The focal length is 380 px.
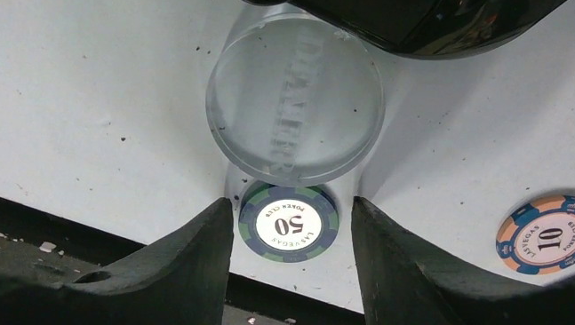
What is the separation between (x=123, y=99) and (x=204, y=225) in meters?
0.055

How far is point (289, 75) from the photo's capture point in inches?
4.78

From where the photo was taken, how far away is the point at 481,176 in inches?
5.60

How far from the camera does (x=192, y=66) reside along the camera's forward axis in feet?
0.408

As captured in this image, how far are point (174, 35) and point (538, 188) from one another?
0.143 metres

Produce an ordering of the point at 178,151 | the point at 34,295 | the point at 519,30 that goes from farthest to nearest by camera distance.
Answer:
the point at 178,151, the point at 519,30, the point at 34,295

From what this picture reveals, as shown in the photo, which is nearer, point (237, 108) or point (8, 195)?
point (237, 108)

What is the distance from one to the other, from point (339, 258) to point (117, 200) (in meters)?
0.094

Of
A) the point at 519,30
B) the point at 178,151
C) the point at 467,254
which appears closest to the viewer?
the point at 519,30

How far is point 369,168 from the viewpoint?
14.2cm

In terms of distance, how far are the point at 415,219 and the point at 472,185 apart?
0.025 m

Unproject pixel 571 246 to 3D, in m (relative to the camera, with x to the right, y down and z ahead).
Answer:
(0.117, 0.035, 0.155)

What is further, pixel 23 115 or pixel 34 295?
pixel 23 115

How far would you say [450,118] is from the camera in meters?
0.131

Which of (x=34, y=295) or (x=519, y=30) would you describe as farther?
(x=519, y=30)

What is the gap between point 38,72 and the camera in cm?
12.7

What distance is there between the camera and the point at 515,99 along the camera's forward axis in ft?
0.416

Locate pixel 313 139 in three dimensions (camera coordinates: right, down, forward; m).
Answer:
(0.009, -0.008, 0.132)

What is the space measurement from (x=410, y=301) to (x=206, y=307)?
0.181ft

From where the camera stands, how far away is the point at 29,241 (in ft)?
0.531

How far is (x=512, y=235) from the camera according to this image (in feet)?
0.501

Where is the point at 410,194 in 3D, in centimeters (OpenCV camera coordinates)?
(4.8, 1.3, 14.7)

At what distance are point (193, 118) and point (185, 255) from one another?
0.058 m
